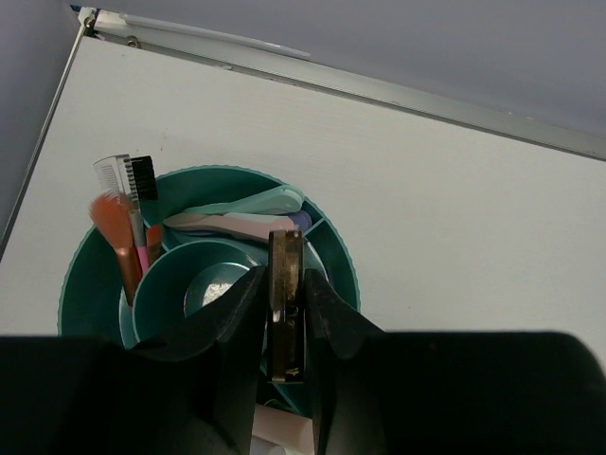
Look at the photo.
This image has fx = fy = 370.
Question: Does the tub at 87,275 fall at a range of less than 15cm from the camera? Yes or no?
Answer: no

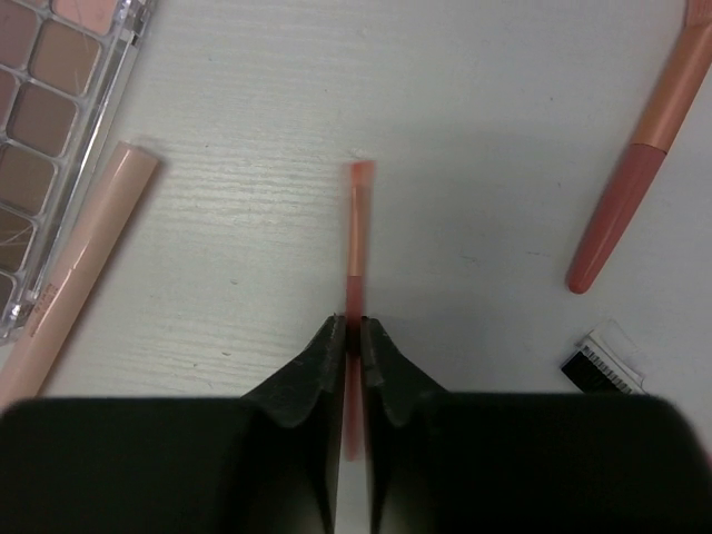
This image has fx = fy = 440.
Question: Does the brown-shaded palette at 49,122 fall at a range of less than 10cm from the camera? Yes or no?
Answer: no

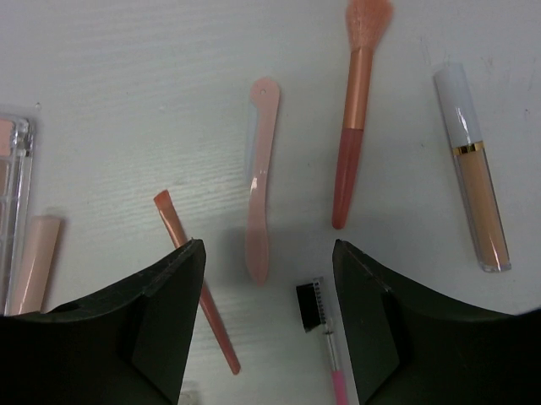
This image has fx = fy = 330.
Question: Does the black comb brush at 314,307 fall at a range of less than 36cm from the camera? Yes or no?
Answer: yes

